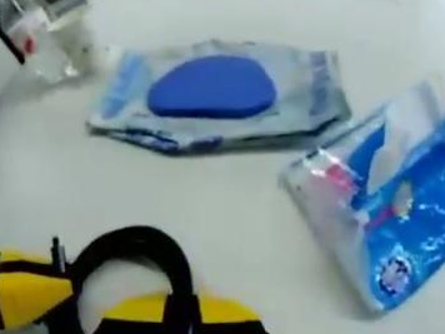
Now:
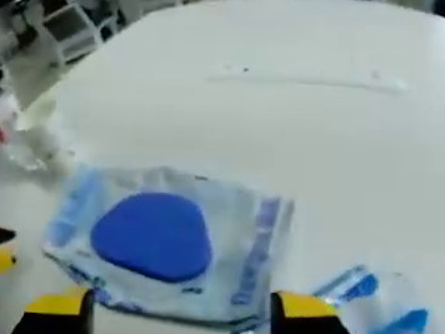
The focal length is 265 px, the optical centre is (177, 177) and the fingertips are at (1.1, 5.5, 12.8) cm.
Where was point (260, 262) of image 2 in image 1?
[326, 82]
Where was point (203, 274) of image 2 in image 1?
[273, 104]
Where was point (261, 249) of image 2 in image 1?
[323, 77]
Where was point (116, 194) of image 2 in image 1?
[166, 66]
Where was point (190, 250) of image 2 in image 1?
[255, 89]
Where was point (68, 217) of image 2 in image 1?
[116, 92]
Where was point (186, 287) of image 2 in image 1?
[260, 115]
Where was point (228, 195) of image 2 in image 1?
[279, 52]
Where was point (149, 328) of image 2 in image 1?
[229, 160]
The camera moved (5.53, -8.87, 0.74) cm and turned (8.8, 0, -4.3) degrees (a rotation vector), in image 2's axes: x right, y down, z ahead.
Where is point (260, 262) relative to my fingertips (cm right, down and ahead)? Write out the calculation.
In image 1: (326, 82)
Lens distortion: too large to triangulate
Depth ≈ 15.8 cm
Right of the camera ≈ 5.3 cm
Down from the camera ≈ 5.5 cm
From the fingertips = (right, down, depth) - fingertips = (5.3, 5.5, 15.8) - (1.1, 5.5, 12.8) = (4.2, 0.0, 3.0) cm
Between the fingers? no
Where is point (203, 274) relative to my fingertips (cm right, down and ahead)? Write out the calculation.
In image 1: (273, 104)
Lens distortion: too large to triangulate
Depth ≈ 17.9 cm
Right of the camera ≈ 1.8 cm
Down from the camera ≈ 6.9 cm
From the fingertips = (right, down, depth) - fingertips = (1.8, 6.9, 17.9) - (1.1, 5.5, 12.8) = (0.7, 1.4, 5.1) cm
Between the fingers? no
